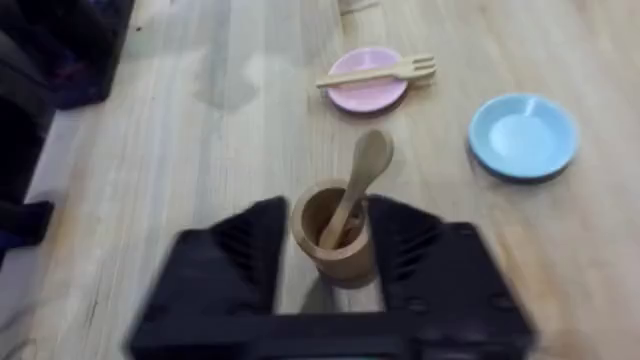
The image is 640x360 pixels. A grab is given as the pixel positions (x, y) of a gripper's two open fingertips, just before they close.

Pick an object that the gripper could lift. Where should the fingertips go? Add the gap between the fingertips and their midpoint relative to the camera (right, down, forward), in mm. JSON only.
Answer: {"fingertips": [[361, 122], [402, 53]], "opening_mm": 90, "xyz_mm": [57, -85, 353]}

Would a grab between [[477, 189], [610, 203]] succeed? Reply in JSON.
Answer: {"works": false, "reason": "misses"}

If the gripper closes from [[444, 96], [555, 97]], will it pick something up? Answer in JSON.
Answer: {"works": false, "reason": "slips"}

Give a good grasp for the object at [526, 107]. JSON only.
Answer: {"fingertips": [[465, 122], [578, 160]]}

